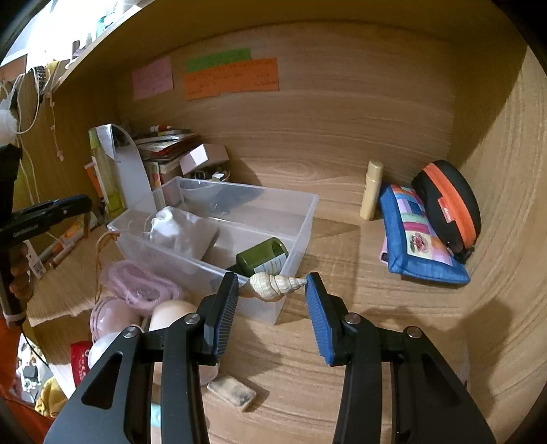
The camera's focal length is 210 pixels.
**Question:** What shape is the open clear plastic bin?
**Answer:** Rectangular

**Question:** In terms of depth, which comes first from the camera: the blue patchwork pouch seen at [419, 241] or the spot seen at [169, 220]?
**Answer:** The blue patchwork pouch

**Question:** Let me check the distance from the spiral seashell seen at [275, 286] to the spot seen at [169, 220].
**Answer:** 0.195 m

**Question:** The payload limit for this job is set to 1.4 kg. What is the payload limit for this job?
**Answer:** 1.4 kg

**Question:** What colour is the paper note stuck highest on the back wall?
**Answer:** Green

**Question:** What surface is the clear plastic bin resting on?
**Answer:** It is resting on a wood-grain surface.

**Question:** am i right that the wooden desktop seen at [395, 303] is further from camera than the spiral seashell seen at [275, 286]
Return a boolean.
**Answer:** True

**Question:** If you measured straight from the green jar seen at [262, 260] to the wooden desktop seen at [395, 303] with a ruler, what would you get?
**Answer:** 0.170 m

